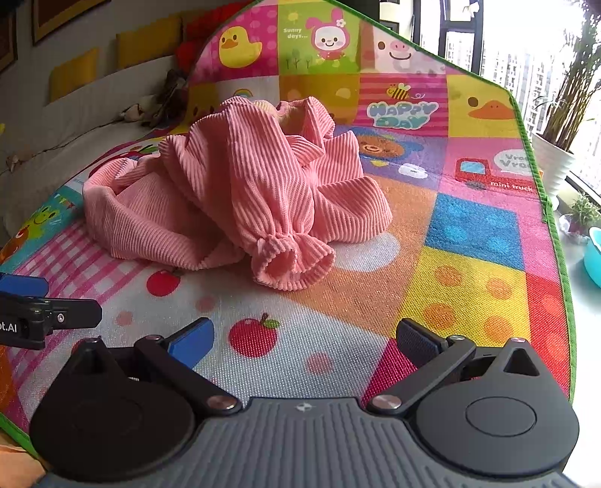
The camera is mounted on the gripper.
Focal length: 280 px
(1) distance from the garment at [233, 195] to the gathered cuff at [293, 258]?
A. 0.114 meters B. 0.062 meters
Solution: B.
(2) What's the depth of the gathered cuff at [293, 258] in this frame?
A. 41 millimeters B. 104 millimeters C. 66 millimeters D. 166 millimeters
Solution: D.
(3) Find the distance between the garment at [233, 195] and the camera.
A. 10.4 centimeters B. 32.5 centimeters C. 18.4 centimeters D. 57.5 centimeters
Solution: C.
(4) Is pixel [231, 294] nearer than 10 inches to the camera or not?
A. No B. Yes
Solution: B.
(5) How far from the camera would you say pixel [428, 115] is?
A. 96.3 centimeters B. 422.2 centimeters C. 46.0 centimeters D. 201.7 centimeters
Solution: C.
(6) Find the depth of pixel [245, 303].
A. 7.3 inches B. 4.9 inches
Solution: A.
